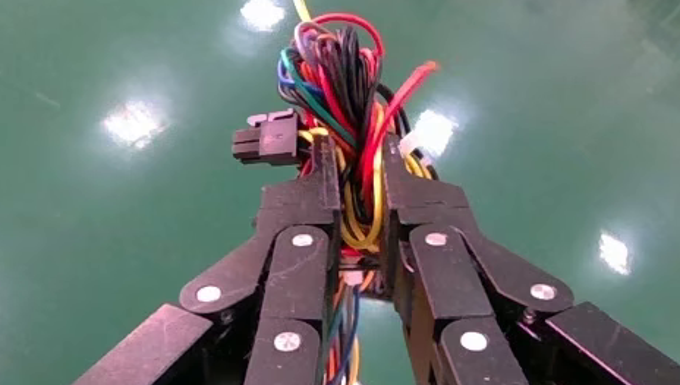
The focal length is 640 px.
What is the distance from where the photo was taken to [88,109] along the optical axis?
1.496 metres

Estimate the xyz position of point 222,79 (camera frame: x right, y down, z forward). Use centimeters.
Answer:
(-33.4, -31.9, 177.6)

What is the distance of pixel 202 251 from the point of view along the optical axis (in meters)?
1.421

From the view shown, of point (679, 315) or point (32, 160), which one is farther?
point (679, 315)

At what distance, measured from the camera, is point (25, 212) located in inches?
50.01

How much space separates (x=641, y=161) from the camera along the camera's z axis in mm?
2436

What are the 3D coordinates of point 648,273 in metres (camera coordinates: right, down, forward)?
(0.942, 0.244, 2.016)

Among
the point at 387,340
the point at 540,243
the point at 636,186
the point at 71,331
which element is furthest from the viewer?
the point at 636,186

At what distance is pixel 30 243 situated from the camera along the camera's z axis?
48.74 inches

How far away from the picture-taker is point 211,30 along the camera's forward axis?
74.04 inches

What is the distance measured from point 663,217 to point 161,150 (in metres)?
1.712

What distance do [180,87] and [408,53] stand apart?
899mm

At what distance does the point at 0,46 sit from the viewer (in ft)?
4.861

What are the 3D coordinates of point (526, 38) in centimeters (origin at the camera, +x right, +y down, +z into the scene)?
(78.4, -65.0, 269.3)

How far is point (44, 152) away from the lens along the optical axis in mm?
1370

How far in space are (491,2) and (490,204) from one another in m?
1.242

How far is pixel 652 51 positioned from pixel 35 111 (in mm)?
2887

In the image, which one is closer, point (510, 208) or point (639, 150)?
point (510, 208)

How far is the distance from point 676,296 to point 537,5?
1.531m

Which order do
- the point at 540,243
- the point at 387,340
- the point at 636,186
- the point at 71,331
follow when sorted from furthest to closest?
the point at 636,186
the point at 540,243
the point at 387,340
the point at 71,331

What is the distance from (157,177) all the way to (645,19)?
2.936 m

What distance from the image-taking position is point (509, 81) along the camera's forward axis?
7.900 ft
